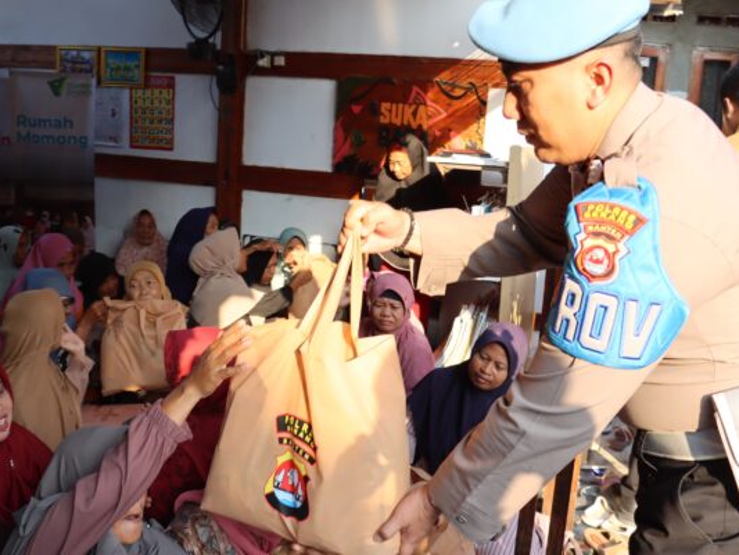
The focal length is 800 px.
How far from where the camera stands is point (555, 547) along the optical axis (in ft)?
7.75

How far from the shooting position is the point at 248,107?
24.3ft

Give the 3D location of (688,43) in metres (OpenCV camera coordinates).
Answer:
(2.85, -2.09, 7.24)

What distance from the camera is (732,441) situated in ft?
4.60

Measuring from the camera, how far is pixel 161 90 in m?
7.67

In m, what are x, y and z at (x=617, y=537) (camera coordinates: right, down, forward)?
(1.11, 1.17, 3.63)

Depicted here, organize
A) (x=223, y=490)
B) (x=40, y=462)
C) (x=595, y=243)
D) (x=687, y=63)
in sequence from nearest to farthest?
1. (x=595, y=243)
2. (x=223, y=490)
3. (x=40, y=462)
4. (x=687, y=63)

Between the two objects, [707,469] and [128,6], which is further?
[128,6]

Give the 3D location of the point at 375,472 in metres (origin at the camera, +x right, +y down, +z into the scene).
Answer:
(0.01, 0.42, 1.72)

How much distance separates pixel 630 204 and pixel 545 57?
28 cm

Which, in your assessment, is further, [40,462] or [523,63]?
[40,462]

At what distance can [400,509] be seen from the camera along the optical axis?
1.58 meters

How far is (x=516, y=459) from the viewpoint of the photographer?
136 centimetres

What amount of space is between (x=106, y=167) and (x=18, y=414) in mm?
5181

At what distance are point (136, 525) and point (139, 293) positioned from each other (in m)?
2.96

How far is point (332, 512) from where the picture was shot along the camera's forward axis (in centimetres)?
176

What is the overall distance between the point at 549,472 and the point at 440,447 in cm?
192

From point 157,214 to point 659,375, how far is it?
22.9ft

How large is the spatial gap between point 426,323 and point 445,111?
2.13 m

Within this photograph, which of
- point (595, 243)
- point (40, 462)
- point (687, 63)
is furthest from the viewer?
point (687, 63)

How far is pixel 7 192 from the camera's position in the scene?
761 centimetres

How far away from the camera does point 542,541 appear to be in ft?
10.3
